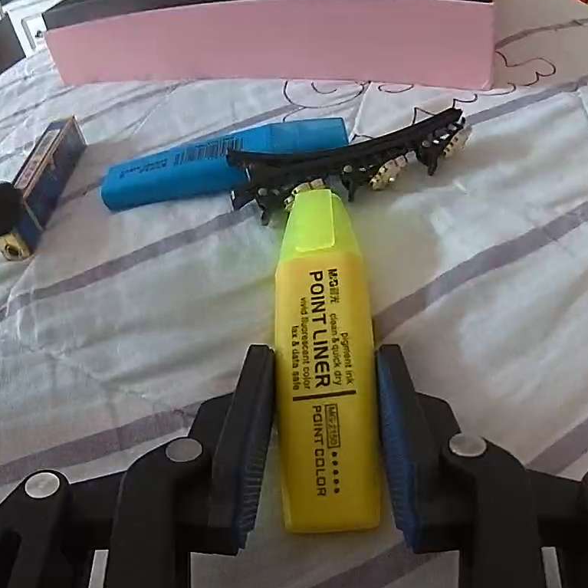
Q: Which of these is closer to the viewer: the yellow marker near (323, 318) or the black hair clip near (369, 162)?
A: The yellow marker
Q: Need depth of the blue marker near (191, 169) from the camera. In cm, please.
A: 17.6 cm
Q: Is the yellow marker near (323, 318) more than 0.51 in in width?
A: Yes
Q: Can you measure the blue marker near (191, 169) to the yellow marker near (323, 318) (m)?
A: 0.091 m
